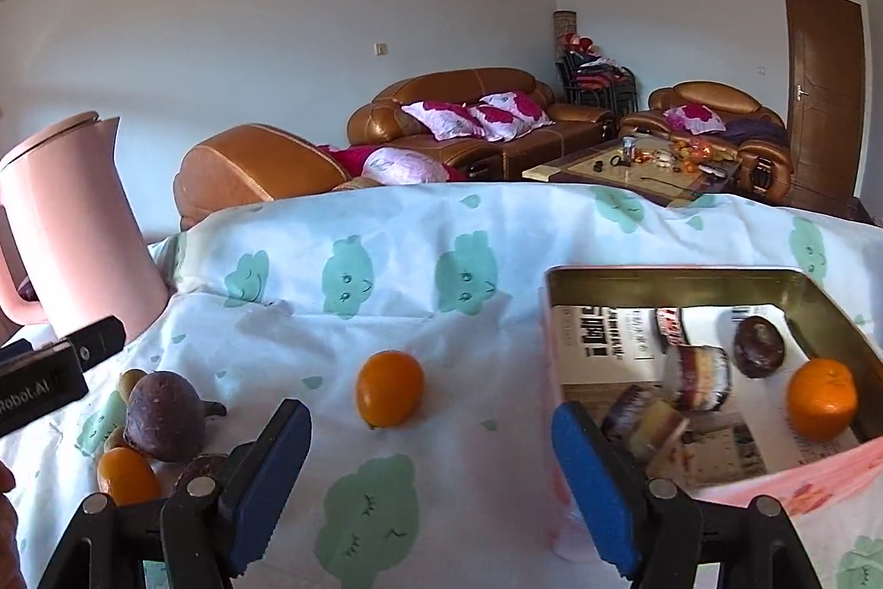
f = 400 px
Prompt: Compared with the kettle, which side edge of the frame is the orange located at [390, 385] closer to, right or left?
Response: right

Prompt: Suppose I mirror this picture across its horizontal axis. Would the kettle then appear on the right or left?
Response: left

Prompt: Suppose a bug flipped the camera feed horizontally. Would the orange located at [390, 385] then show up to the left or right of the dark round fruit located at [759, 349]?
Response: right

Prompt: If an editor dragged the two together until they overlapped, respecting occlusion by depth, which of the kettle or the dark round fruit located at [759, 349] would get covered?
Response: the kettle

